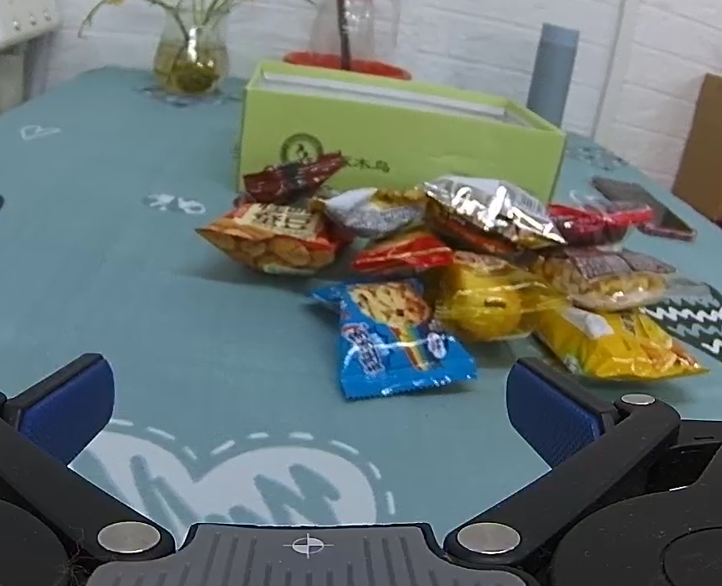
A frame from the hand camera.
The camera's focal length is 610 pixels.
the flower vase at (x=191, y=59) vs the silver packet at (x=491, y=212) farther: The flower vase.
the spot at pixel (x=655, y=158) to the yellow packet at (x=615, y=347) straight line: 919mm.
range to the yellow packet at (x=615, y=347): 314mm.
viewer distance to the orange packet at (x=273, y=236): 362mm.
the spot at pixel (x=638, y=445) camera depth: 84mm.
the blue packet at (x=398, y=336) depth from viewpoint: 317mm.
real distance the blue packet at (x=398, y=336) to the orange packet at (x=273, y=236): 101mm.
range to the open green box at (x=398, y=141): 500mm.
